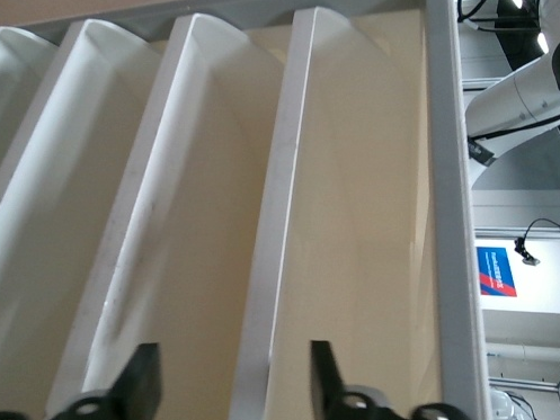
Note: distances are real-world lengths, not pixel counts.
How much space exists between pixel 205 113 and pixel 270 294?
0.119 meters

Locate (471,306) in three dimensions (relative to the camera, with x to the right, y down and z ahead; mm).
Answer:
(59, 30, 137)

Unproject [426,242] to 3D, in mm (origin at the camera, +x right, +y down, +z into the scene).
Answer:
(53, 12, 160)

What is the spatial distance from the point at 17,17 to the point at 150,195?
0.705ft

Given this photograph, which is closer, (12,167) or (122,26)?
(12,167)

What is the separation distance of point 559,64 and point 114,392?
2.054ft

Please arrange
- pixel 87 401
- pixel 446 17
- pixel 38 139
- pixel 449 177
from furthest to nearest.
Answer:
pixel 38 139 → pixel 446 17 → pixel 449 177 → pixel 87 401

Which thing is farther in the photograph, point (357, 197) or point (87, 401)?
point (357, 197)

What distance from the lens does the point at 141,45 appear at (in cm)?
25.5

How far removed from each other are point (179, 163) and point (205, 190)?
0.018 meters

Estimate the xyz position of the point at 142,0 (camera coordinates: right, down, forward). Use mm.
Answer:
(-147, -224, 452)

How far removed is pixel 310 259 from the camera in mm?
195

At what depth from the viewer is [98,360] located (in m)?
0.160

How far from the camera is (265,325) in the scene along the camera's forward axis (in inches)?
5.93

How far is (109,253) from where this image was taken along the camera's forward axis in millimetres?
173

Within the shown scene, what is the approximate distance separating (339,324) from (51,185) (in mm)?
163

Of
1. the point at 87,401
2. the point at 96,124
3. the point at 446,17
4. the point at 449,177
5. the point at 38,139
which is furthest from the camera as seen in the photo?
the point at 96,124

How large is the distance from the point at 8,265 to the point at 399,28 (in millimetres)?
225

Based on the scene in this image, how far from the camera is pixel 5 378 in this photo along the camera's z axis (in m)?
0.194

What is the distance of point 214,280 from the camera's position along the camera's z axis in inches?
8.02

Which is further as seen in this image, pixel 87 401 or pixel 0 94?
pixel 0 94

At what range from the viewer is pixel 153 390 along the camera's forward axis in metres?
0.151

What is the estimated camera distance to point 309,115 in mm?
215
